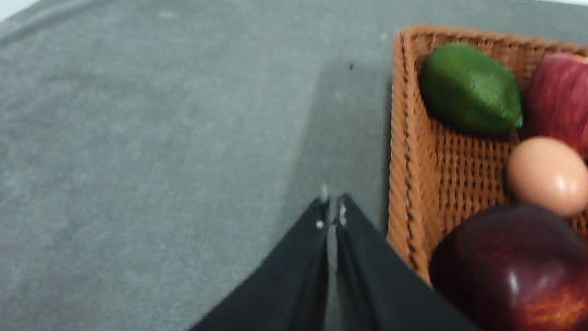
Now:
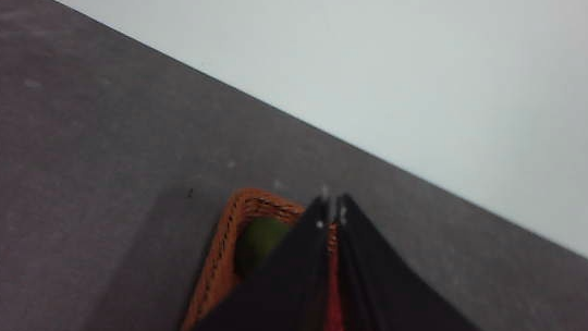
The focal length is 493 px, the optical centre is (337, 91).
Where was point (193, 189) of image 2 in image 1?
[352, 62]
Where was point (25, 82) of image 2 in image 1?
[160, 14]
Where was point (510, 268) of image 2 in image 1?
out of view
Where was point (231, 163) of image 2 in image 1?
[383, 35]
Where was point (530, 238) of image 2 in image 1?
out of view
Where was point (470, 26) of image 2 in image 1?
out of view
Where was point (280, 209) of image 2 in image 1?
[456, 38]
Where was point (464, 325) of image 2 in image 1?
on the gripper
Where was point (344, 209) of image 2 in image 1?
on the gripper
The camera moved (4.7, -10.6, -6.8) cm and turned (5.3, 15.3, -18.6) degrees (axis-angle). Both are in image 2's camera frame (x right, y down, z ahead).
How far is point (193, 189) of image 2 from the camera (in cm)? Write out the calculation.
In image 1: (352, 62)
Lens distortion: small
Corrected for the turn = (352, 62) rotated by (-5.3, -15.3, 18.6) degrees = (222, 92)
Disparity in y = 92 - 189 = -97 px
Pixels from centre = 92 - 91 = 1 px
Depth = (focal length * move down - pixels from centre * move ahead) / disparity = (493 * (-10.6) - 1 * (-6.8)) / (-97) = (-5225.8 - (-6.8)) / (-97) = -5219 / (-97) = 53.8 cm
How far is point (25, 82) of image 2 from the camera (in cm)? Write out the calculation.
In image 1: (160, 14)
Lens distortion: small
Corrected for the turn = (160, 14) rotated by (-5.3, -15.3, 18.6) degrees = (31, -29)
Disparity in y = -29 - 82 = -111 px
Pixels from centre = -29 - 91 = -120 px
Depth = (focal length * move down - pixels from centre * move ahead) / disparity = (493 * (-10.6) - (-120) * (-6.8)) / (-111) = (-5225.8 - 816) / (-111) = -6041.8 / (-111) = 54.4 cm
